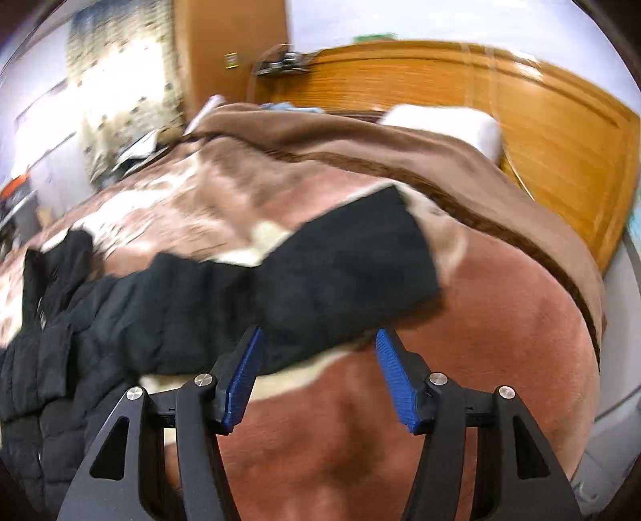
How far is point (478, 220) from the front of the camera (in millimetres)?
220

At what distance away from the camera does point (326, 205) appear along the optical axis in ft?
1.022

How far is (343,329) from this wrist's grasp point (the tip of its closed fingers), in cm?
8.1

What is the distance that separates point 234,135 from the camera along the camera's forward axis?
54.0 cm

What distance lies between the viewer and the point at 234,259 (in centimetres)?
34.4

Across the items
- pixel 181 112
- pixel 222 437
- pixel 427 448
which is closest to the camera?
pixel 427 448

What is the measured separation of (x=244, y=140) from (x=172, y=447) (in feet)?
2.037

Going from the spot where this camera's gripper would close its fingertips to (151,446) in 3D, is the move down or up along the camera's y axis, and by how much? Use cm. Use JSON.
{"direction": "down", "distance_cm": 1.8}

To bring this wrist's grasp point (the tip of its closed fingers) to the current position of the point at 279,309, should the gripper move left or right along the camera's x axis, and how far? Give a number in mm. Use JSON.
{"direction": "left", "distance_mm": 41}

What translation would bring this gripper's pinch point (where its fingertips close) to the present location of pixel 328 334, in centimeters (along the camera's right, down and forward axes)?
(0.7, 2.1, 8.2)

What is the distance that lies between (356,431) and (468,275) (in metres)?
0.166

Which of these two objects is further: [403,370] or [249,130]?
[249,130]

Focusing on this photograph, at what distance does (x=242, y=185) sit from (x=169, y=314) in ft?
0.929

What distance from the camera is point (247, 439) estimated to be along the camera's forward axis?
0.168 metres

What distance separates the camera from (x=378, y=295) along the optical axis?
0.639 ft

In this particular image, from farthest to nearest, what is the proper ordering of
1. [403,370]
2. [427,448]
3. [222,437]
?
1. [222,437]
2. [403,370]
3. [427,448]

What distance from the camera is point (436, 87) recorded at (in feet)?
1.479

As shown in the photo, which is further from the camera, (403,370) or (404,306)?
(404,306)

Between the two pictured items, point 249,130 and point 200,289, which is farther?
point 249,130

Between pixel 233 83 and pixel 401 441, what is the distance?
1372mm

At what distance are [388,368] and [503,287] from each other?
0.503ft

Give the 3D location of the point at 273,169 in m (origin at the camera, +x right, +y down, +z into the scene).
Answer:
(-0.087, -0.189, 0.437)

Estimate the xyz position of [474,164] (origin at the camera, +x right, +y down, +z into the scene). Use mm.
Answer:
(240, -161, 299)

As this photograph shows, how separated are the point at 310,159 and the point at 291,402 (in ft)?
1.292

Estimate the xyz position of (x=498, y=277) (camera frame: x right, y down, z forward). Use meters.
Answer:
(0.159, 0.008, 0.176)

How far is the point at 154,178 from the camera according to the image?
2.430ft

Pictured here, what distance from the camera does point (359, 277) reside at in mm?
203
